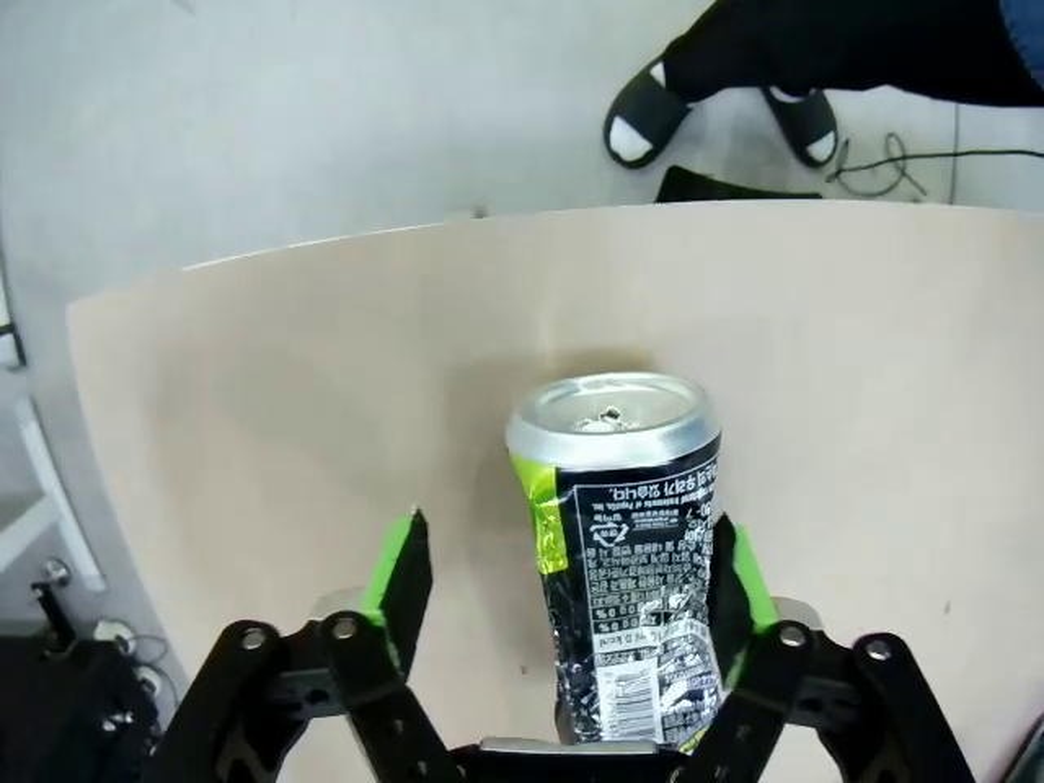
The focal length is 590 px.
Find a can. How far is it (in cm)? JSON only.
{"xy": [614, 449], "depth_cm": 11.9}
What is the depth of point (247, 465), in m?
0.16
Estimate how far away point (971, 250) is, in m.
0.16
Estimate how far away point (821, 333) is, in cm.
16.4
